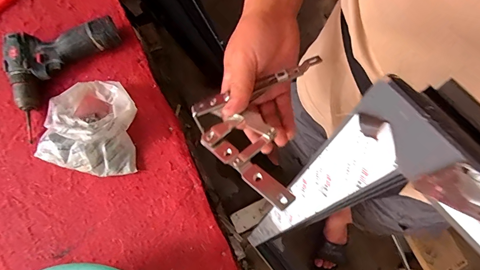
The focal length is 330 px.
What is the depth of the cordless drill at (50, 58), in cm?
61.7
